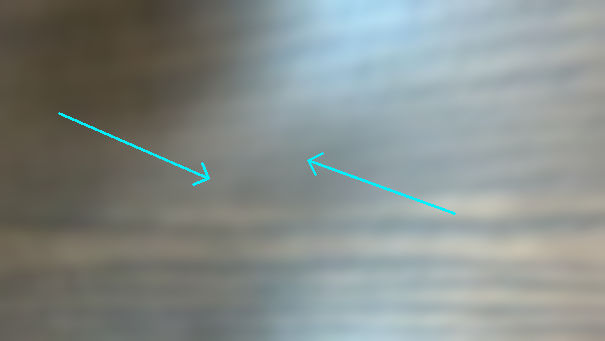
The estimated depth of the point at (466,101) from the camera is 0.162 metres.
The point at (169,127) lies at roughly 0.157 metres from the camera.
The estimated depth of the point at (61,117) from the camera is 0.154 metres.
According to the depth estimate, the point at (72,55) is 0.151 metres from the camera.
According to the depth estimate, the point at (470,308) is 0.175 metres from the camera.
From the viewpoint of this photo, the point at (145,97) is 0.154 metres away.
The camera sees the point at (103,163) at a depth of 0.157 metres.
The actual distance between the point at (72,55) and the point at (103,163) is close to 0.024 metres.
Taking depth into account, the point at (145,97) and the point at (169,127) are 0.008 metres apart.
